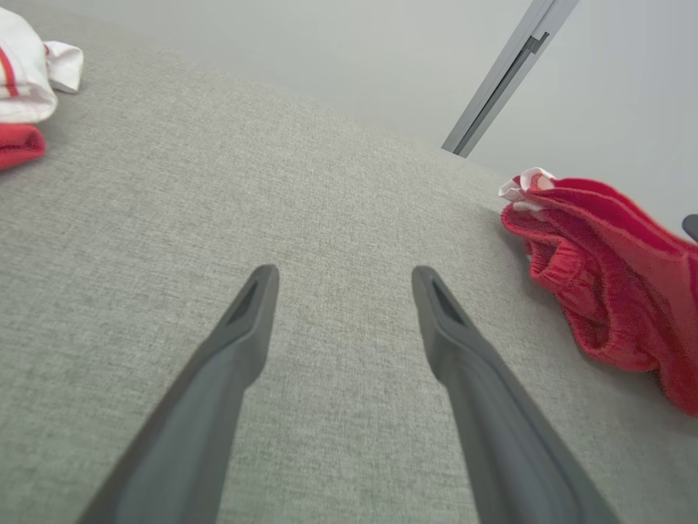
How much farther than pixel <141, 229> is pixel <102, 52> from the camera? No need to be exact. 10 cm.
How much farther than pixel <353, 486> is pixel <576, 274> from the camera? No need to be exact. 8 cm.
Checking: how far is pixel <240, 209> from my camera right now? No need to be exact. 20 cm.
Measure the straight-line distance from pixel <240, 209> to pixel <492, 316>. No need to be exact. 16 cm.
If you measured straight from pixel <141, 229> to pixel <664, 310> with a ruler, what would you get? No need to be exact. 28 cm.
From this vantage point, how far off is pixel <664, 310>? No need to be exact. 19 cm.
